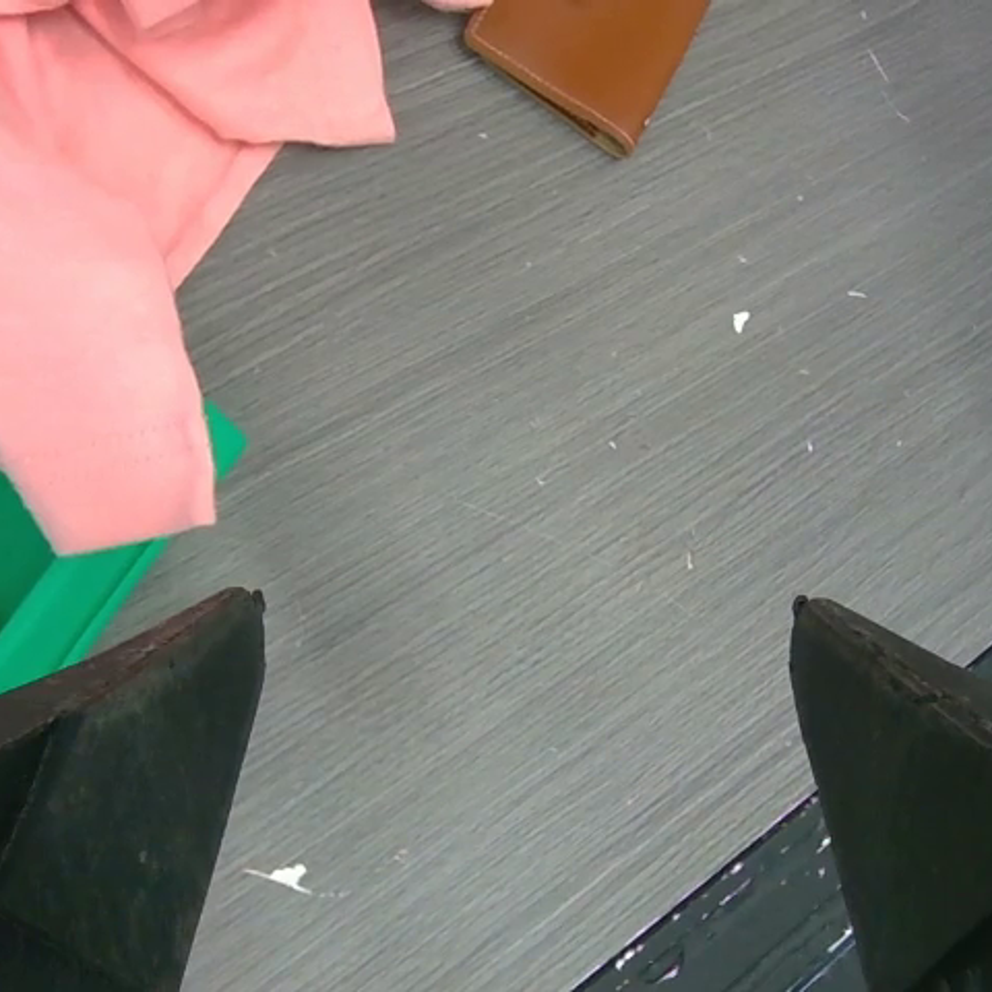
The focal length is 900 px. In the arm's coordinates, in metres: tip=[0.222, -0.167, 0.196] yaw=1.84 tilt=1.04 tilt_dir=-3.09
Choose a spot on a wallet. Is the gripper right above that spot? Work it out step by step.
Wallet: pixel (592, 52)
Going straight down, the gripper lands at: (356, 613)
Error right in the image: about 0.082 m
Error up in the image: about 0.220 m
Image right, in the arm's axes = (cos(yaw), sin(yaw)) = (cos(1.84), sin(1.84)) = (-0.266, 0.964)
Image up, in the arm's axes = (-sin(yaw), cos(yaw)) = (-0.964, -0.266)
Move = error right * image right + error up * image up = 0.082 * (-0.266, 0.964) + 0.220 * (-0.964, -0.266) = (-0.234, 0.021) m
Target = tip + move = (0.222, -0.167) + (-0.234, 0.021) = (-0.012, -0.146) m
Length of the move = sqrt((-0.234)^2 + 0.021^2) = 0.235 m
Lined up (within 0.02 m)? 0.235 >= 0.02, so no
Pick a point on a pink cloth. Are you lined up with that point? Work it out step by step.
Pink cloth: pixel (1, 143)
Going straight down, the gripper lands at: (356, 613)
Error right in the image: about -0.102 m
Error up in the image: about 0.111 m
Image right, in the arm's axes = (cos(yaw), sin(yaw)) = (cos(1.84), sin(1.84)) = (-0.266, 0.964)
Image up, in the arm's axes = (-sin(yaw), cos(yaw)) = (-0.964, -0.266)
Move = error right * image right + error up * image up = -0.102 * (-0.266, 0.964) + 0.111 * (-0.964, -0.266) = (-0.080, -0.128) m
Target = tip + move = (0.222, -0.167) + (-0.080, -0.128) = (0.142, -0.295) m
Length of the move = sqrt((-0.080)^2 + (-0.128)^2) = 0.151 m
Lined up (within 0.02 m)? 0.151 >= 0.02, so no
